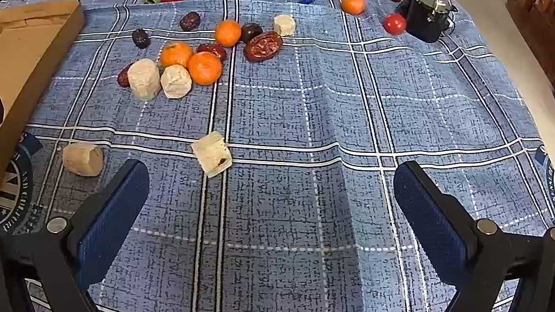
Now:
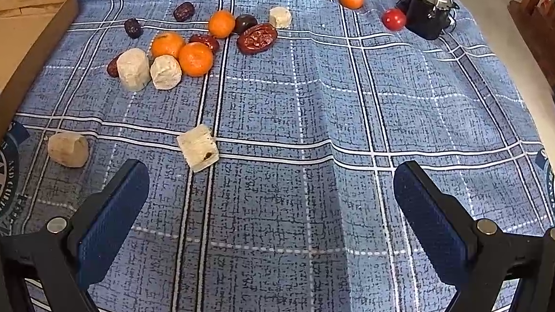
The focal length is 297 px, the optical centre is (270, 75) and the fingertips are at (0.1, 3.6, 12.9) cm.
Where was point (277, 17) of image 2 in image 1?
[282, 24]
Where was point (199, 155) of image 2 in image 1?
[213, 161]
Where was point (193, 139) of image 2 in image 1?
[206, 146]
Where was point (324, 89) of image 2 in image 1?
[330, 94]
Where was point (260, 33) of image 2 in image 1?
[266, 41]
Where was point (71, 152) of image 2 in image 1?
[86, 161]
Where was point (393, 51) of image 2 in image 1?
[394, 55]
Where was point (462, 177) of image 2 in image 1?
[464, 175]
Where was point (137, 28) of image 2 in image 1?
[145, 38]
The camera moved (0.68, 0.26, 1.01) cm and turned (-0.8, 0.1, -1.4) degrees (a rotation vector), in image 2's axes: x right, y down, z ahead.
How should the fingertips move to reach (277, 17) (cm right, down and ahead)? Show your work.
Match in image 1: (282, 24)
Lens distortion: small
With the camera's turn undone = (282, 24) rotated by (0.8, -0.1, 1.4) degrees = (283, 20)
Shift in x = 283 − 277 = 6 px, too small to triangulate
Estimated depth ≈ 33.9 cm
Right of the camera ≈ 0.8 cm
Down from the camera ≈ -6.8 cm
From the fingertips = (right, down, depth) − fingertips = (0.8, -6.8, 33.9) − (0.1, 3.6, 12.9) = (0.7, -10.4, 21.0) cm
Between the fingers? no
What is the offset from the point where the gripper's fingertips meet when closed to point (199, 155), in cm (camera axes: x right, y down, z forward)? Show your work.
Match in image 1: (213, 161)
Lens distortion: too large to triangulate
Estimated depth ≈ 19.8 cm
Right of the camera ≈ -5.0 cm
Down from the camera ≈ 5.6 cm
From the fingertips = (right, down, depth) − fingertips = (-5.0, 5.6, 19.8) − (0.1, 3.6, 12.9) = (-5.1, 2.0, 6.9) cm
Between the fingers? no
